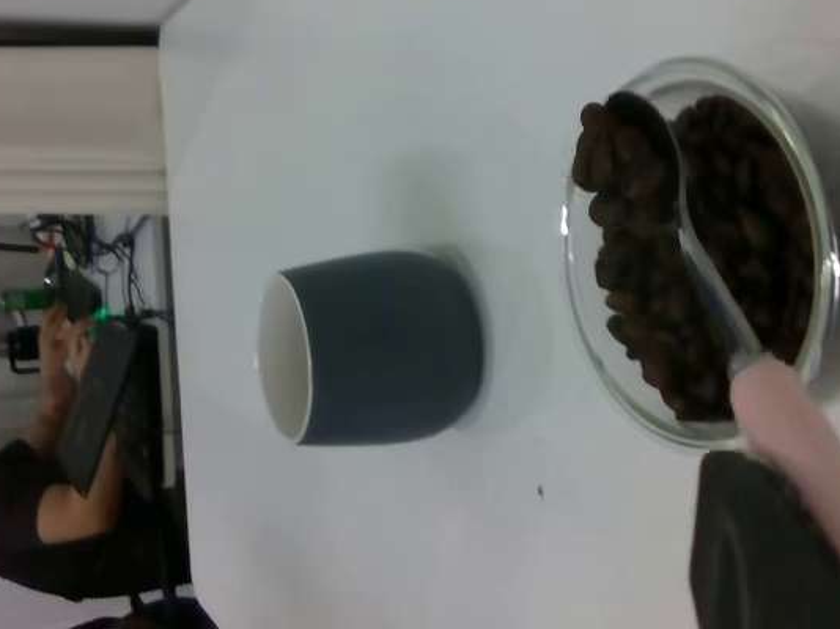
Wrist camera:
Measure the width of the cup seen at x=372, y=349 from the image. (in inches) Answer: approx. 4.4 in
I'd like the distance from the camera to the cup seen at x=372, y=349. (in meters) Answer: approx. 0.421 m
